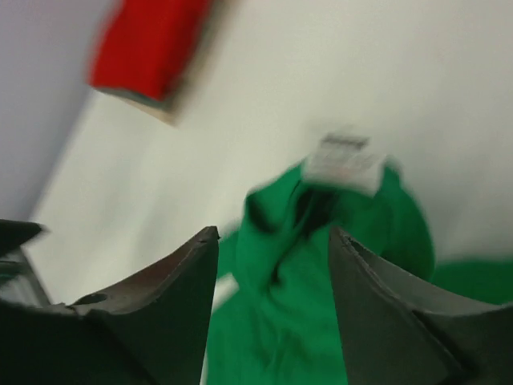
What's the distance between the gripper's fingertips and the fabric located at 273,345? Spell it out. twenty-three centimetres
